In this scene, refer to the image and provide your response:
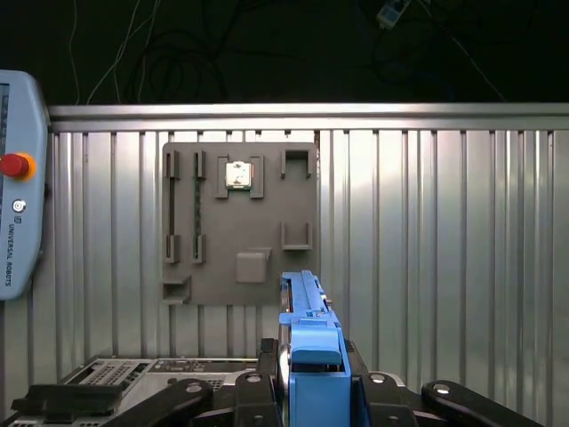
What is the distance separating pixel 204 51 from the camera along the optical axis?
1.297 m

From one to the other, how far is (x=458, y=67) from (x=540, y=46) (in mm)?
306

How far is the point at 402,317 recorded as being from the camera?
0.479 metres

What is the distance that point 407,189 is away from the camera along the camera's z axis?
47.8 cm

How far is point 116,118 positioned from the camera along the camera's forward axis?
0.486 meters

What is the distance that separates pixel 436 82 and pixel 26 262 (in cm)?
135.1

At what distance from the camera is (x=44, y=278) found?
0.482 m

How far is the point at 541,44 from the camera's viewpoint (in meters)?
1.279

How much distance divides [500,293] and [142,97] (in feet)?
4.258

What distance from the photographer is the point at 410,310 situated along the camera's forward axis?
0.479m

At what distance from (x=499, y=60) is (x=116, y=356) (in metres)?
1.516

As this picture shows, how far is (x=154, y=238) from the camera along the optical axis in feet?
1.581

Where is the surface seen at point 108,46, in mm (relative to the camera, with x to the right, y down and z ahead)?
(-660, -645, 1308)

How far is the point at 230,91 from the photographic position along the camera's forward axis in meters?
1.299

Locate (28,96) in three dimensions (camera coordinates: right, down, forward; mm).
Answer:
(-327, -156, 445)

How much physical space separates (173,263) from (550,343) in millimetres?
525

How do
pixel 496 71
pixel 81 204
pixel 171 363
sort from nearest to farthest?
pixel 171 363
pixel 81 204
pixel 496 71

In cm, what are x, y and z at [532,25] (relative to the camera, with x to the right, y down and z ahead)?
(90.9, -70.8, 127.8)

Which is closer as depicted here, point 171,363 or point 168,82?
point 171,363

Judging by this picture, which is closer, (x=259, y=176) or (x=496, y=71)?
(x=259, y=176)

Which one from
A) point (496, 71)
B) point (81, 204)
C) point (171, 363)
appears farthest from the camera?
point (496, 71)

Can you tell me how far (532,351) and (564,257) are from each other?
5.38 inches
